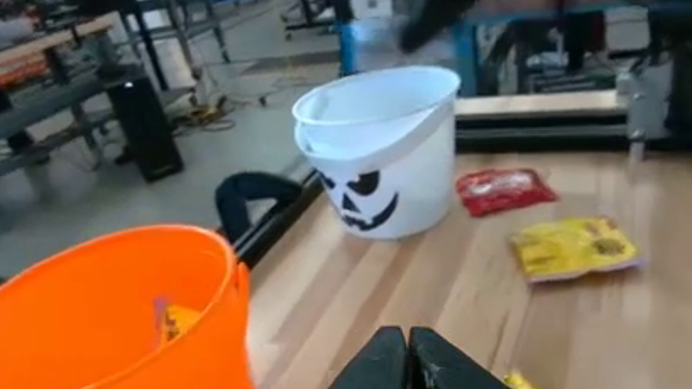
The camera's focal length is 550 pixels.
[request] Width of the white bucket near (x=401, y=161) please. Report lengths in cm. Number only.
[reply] 12.8
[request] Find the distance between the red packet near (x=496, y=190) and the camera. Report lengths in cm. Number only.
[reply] 51.2
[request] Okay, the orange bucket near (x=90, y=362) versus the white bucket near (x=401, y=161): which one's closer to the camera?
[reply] orange bucket
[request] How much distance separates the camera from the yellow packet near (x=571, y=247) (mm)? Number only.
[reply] 415
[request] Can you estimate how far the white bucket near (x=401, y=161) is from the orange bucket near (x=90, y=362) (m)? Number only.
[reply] 0.267
